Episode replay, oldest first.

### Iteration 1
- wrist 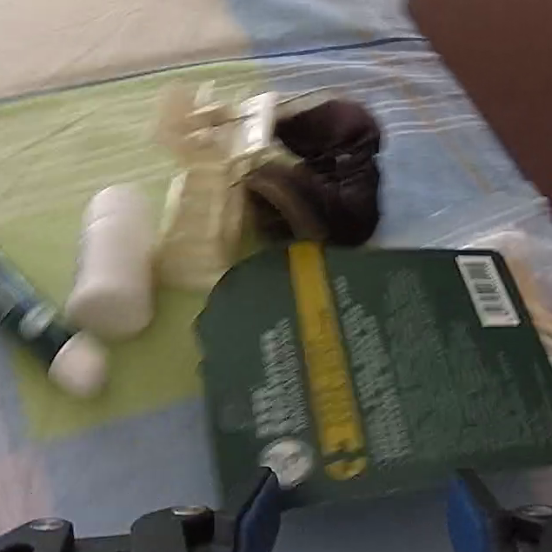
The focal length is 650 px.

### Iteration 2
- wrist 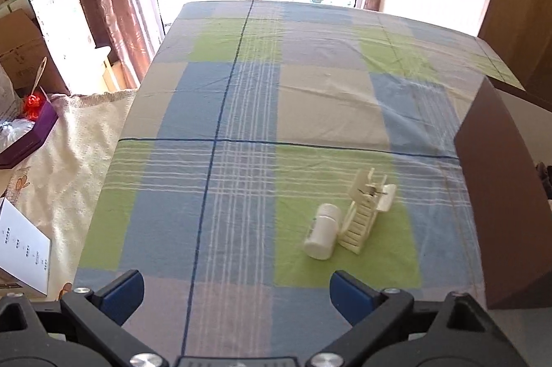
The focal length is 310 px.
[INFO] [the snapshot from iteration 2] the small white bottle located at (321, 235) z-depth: 26.0 centimeters
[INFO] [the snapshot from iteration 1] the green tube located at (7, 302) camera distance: 19.1 centimeters
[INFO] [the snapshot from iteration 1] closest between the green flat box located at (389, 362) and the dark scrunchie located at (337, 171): the green flat box
